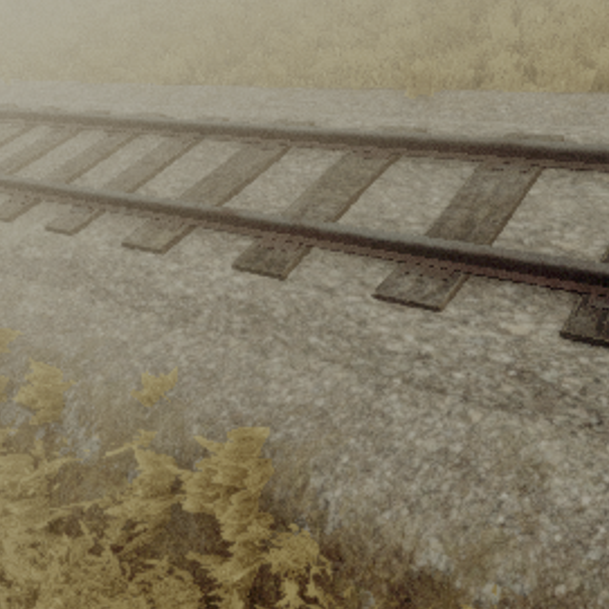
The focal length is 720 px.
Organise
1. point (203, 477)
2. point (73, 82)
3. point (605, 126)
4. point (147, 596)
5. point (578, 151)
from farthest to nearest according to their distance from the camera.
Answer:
point (73, 82)
point (605, 126)
point (578, 151)
point (203, 477)
point (147, 596)

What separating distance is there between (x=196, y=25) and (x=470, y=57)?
6.20m

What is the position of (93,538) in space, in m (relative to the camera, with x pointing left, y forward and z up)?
(1.42, 4.98, -1.59)

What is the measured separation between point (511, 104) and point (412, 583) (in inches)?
213

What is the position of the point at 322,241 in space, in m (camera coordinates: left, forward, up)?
(-0.17, 5.85, 0.51)

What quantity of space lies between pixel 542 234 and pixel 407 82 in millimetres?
3598

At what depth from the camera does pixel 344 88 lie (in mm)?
9450

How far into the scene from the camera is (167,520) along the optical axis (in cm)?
469

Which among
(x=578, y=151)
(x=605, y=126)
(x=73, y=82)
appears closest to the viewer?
(x=578, y=151)

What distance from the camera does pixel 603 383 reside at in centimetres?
407

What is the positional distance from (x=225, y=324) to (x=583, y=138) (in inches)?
140

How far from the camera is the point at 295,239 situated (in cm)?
599

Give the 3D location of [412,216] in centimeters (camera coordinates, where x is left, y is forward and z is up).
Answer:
(-92, 597, 73)

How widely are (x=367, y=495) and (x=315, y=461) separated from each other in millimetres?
420

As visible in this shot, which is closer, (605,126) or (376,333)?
(376,333)

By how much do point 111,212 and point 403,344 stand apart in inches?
150

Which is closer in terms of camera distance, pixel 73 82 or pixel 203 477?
pixel 203 477

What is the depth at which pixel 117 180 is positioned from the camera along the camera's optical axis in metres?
7.93

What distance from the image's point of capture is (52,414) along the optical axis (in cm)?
557

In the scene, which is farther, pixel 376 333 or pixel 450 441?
pixel 376 333

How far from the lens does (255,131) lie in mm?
7749

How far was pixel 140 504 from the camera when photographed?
445 cm

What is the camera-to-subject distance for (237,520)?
427 centimetres
